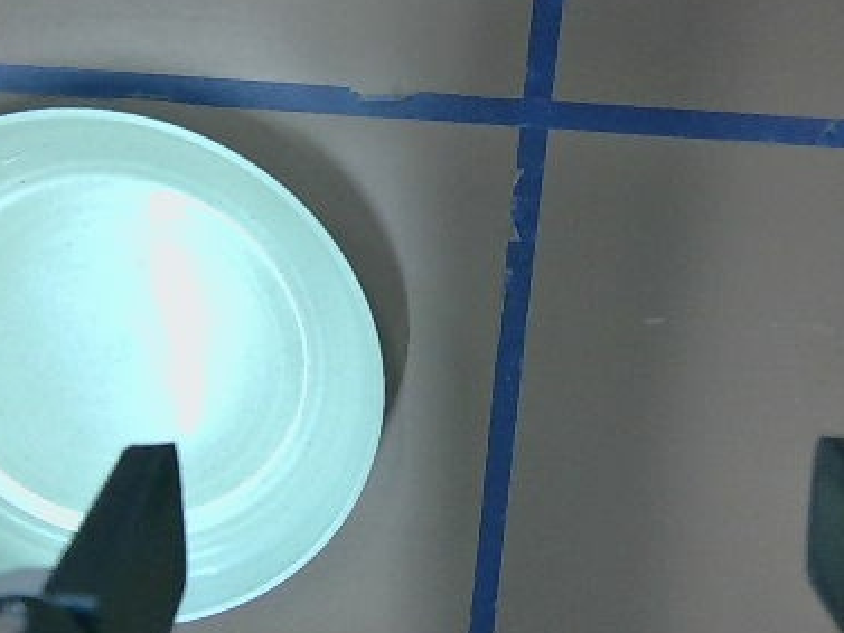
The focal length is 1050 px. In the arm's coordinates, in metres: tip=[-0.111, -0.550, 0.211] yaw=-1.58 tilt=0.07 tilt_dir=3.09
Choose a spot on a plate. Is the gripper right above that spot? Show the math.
Plate: pixel (70, 285)
Spot straight below the gripper: (466, 160)
Gap right in the image: about -0.141 m
Gap up in the image: about -0.042 m
Image right, in the arm's axes = (cos(yaw), sin(yaw)) = (cos(-1.58), sin(-1.58)) = (-0.009, -1.000)
Image up, in the arm's axes = (-sin(yaw), cos(yaw)) = (1.000, -0.009)
Move = gap right * image right + gap up * image up = -0.141 * (-0.009, -1.000) + (-0.042) * (1.000, -0.009) = (-0.041, 0.141) m
Goal = tip + move = (-0.111, -0.550) + (-0.041, 0.141) = (-0.152, -0.409) m
Length of the move = sqrt((-0.041)^2 + 0.141^2) = 0.147 m
Lined up (within 0.02 m)? 0.147 >= 0.02, so no
